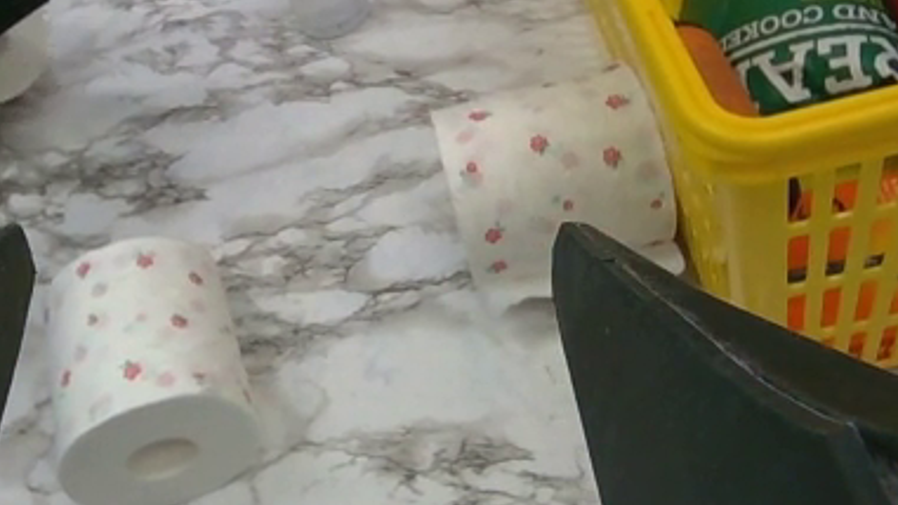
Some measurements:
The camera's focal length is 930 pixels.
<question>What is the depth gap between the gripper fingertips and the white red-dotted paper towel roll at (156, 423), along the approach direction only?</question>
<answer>About 10.8 centimetres.</answer>
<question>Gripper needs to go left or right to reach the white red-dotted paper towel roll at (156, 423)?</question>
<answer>Left.</answer>
